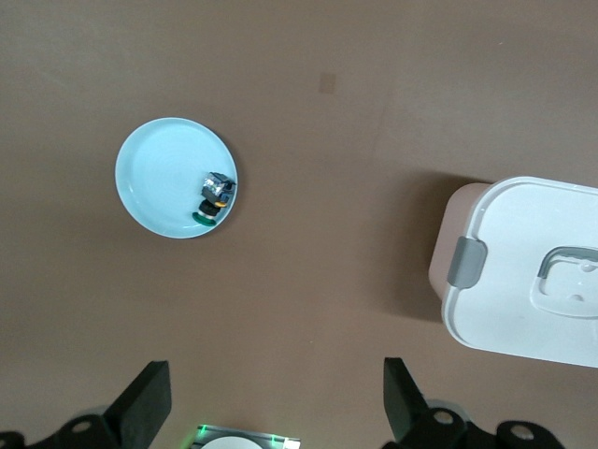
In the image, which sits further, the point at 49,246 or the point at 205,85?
the point at 49,246

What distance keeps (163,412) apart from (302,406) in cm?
60.2

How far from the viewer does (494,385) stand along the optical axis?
0.681m

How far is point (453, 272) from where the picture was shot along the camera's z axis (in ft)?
1.508

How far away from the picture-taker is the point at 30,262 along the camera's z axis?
0.602 meters

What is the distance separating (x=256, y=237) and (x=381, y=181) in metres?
0.223

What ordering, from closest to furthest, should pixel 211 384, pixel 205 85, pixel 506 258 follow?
1. pixel 506 258
2. pixel 205 85
3. pixel 211 384

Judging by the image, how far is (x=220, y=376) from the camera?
2.175 feet

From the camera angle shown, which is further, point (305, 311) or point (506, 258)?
point (305, 311)

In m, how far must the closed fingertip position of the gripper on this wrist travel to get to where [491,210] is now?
0.374

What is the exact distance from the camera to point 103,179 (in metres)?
0.571

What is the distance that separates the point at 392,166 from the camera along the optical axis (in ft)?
1.896

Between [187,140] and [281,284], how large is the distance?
27.9cm

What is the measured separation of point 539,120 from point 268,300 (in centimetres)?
52.7

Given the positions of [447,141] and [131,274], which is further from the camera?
[131,274]

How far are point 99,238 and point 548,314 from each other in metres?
0.678

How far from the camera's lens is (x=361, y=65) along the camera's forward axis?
54.0 cm

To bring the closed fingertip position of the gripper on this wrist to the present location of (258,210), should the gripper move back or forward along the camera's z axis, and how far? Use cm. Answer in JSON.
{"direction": "forward", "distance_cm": 42.6}

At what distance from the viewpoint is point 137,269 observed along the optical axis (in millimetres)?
610

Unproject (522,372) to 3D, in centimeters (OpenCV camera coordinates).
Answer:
(41.6, 27.2, 67.6)

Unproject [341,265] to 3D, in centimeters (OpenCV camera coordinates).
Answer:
(6.7, 6.2, 61.6)

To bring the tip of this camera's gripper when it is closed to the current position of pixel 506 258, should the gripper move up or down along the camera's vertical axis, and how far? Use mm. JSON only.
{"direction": "up", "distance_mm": 24}

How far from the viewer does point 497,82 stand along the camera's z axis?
550mm

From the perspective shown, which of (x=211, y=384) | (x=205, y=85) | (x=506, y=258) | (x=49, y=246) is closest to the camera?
(x=506, y=258)

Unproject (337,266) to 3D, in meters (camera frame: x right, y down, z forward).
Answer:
(0.060, 0.064, 0.616)

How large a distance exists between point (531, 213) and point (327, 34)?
372 mm

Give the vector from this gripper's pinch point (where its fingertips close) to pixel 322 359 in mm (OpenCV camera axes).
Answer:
(48, 177, 495)
